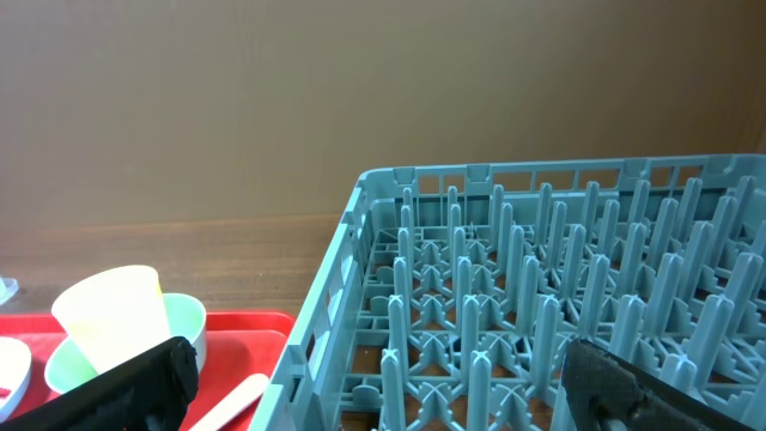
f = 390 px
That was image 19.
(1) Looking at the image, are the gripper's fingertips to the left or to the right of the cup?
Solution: right
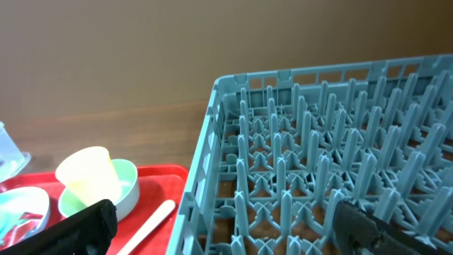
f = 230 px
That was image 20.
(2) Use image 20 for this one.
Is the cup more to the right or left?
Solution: left
